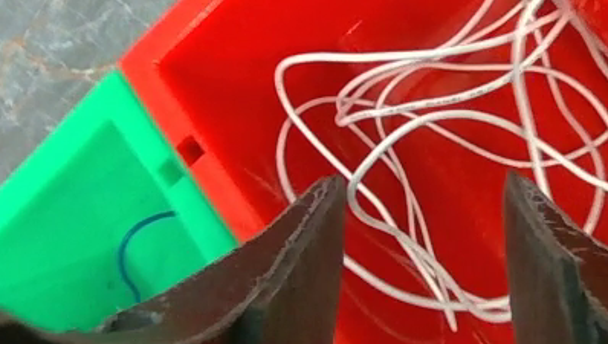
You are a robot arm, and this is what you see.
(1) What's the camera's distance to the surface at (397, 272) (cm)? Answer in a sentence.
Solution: The camera is separated from the surface at (397, 272) by 20 cm.
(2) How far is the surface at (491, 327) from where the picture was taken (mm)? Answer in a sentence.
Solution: Measured from the camera, the surface at (491, 327) is 220 mm away.
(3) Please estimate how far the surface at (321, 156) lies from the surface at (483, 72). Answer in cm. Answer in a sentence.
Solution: The actual distance between the surface at (321, 156) and the surface at (483, 72) is close to 6 cm.
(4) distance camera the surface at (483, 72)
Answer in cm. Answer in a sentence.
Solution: The distance from the camera to the surface at (483, 72) is 22 cm.
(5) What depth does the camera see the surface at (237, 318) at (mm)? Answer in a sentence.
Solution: The z-distance from the camera to the surface at (237, 318) is 79 mm.
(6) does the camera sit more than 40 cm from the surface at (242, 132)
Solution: no
